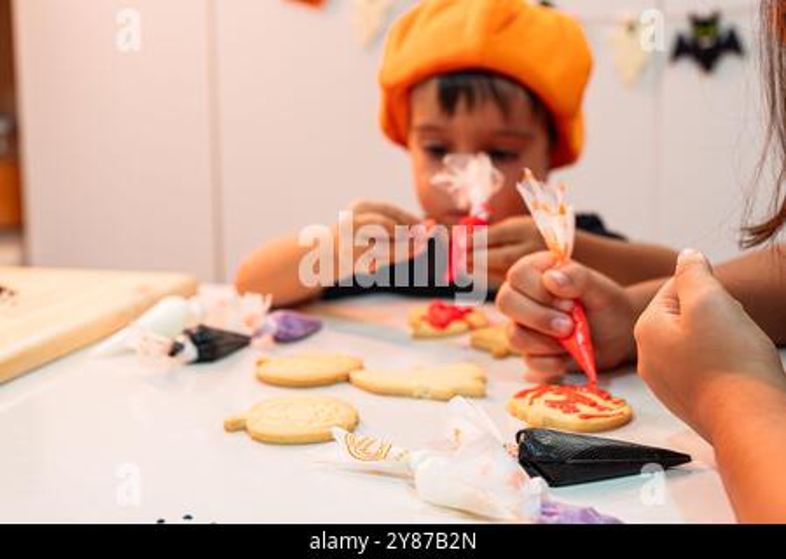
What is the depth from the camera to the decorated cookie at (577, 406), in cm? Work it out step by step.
Edges: (508, 400), (632, 414)
Actual size across the line of sight ~ 9.4 cm
Apparent size = sqrt((632 - 508)**2 + (414 - 400)**2) = 125 px
Focal length ~ 910 px
Depth = focal length * actual size / apparent size = 910 * 9.4 / 125 = 68.4 cm
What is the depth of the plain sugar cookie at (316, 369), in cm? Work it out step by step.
Edges: (255, 372), (363, 365)
Actual size across the line of sight ~ 9.5 cm
Apparent size = sqrt((363 - 255)**2 + (372 - 365)**2) = 108 px
Depth = focal length * actual size / apparent size = 910 * 9.5 / 108 = 80.0 cm
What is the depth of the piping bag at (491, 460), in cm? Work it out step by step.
Edges: (332, 428), (618, 522)
Actual size across the line of sight ~ 17.4 cm
Apparent size = sqrt((618 - 332)**2 + (522 - 428)**2) = 301 px
Depth = focal length * actual size / apparent size = 910 * 17.4 / 301 = 52.6 cm
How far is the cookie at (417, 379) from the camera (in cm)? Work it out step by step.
Edges: (352, 384), (487, 378)
Actual size across the line of sight ~ 11.2 cm
Apparent size = sqrt((487 - 352)**2 + (384 - 378)**2) = 135 px
Depth = focal length * actual size / apparent size = 910 * 11.2 / 135 = 75.5 cm
